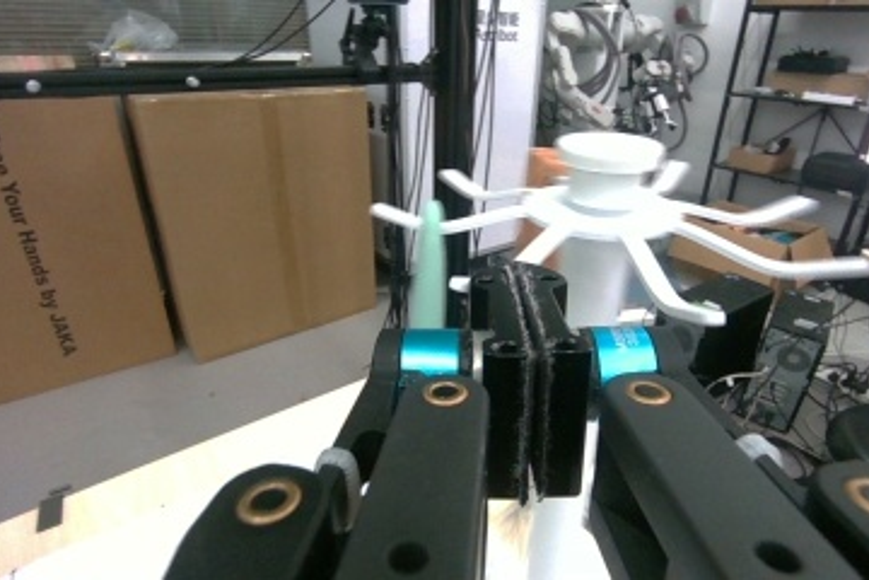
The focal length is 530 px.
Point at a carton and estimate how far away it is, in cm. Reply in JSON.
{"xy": [254, 155], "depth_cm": 174.1}
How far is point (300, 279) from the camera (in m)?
2.005
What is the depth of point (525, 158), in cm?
253.7
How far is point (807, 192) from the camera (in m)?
2.676
